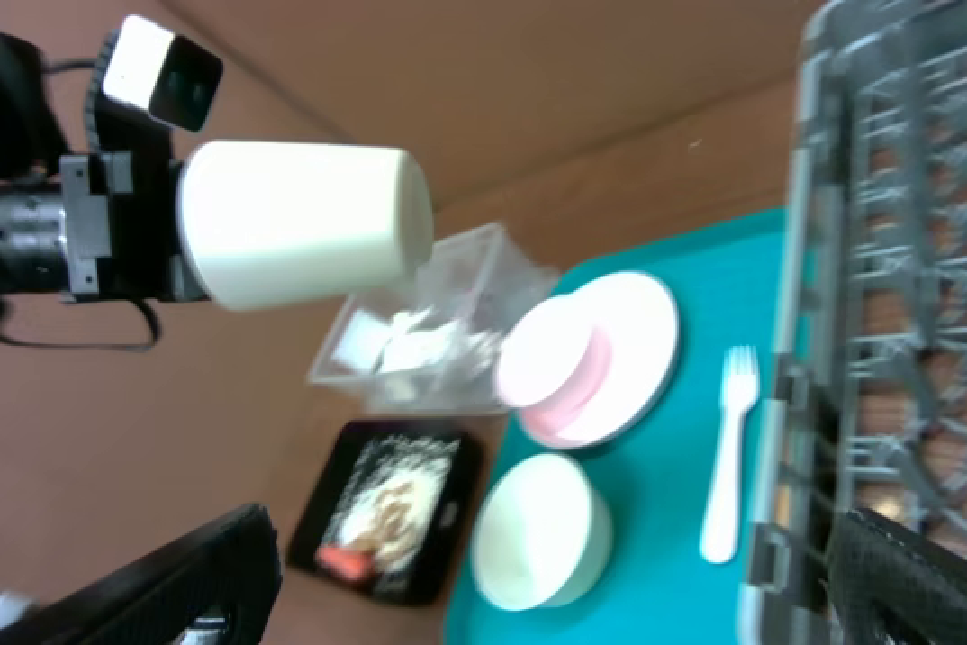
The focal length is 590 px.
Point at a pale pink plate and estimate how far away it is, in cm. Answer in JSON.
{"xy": [627, 307], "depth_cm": 56.6}
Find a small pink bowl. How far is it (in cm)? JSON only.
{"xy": [551, 366], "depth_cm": 53.8}
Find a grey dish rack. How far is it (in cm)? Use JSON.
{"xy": [951, 399], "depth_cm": 34.0}
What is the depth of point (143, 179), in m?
0.26
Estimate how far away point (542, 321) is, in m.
0.58
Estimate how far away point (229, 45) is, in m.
0.88
